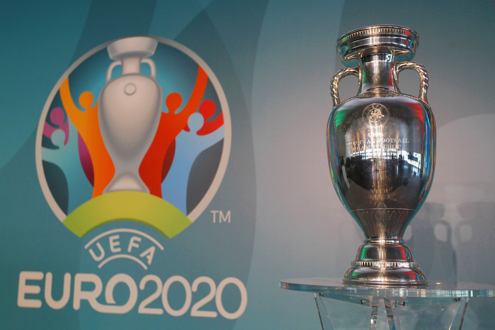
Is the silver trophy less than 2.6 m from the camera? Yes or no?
Yes

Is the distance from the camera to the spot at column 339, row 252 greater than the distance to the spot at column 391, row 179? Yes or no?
Yes

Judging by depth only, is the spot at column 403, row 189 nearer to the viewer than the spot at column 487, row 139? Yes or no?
Yes

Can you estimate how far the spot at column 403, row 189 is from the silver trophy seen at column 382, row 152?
Around 0.10 m.

